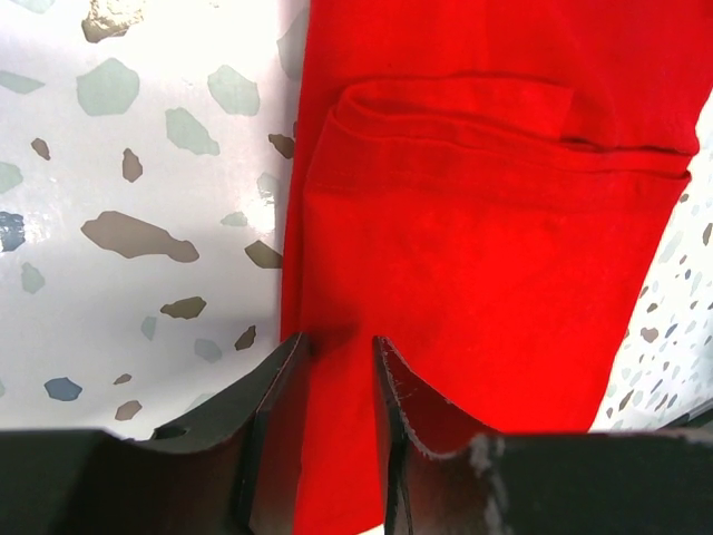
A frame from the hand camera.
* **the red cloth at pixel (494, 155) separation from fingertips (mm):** 96
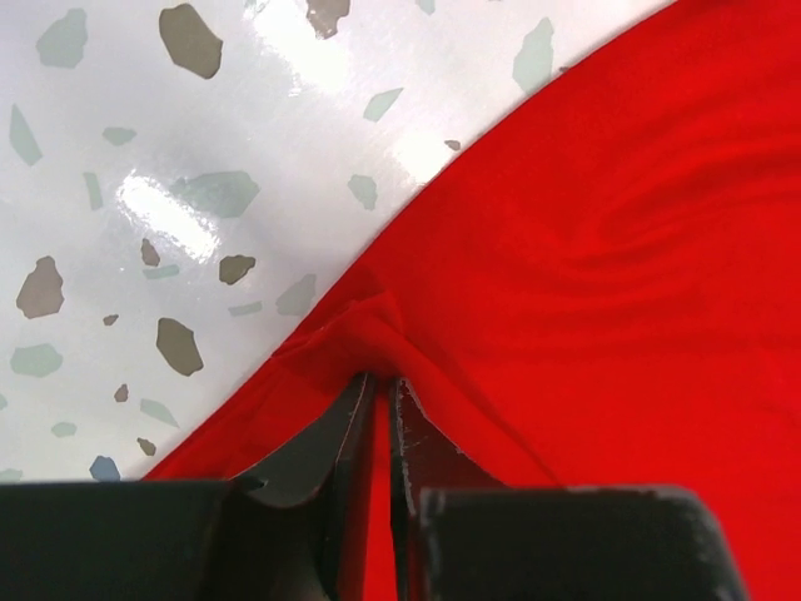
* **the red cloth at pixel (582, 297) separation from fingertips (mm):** 79
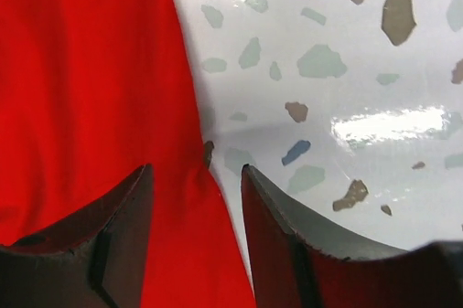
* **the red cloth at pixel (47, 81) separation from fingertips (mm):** 92
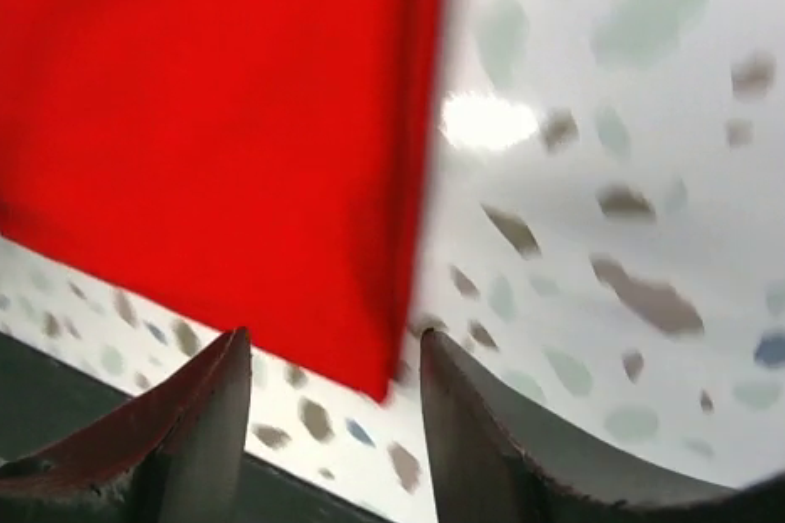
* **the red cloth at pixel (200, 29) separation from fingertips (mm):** 118
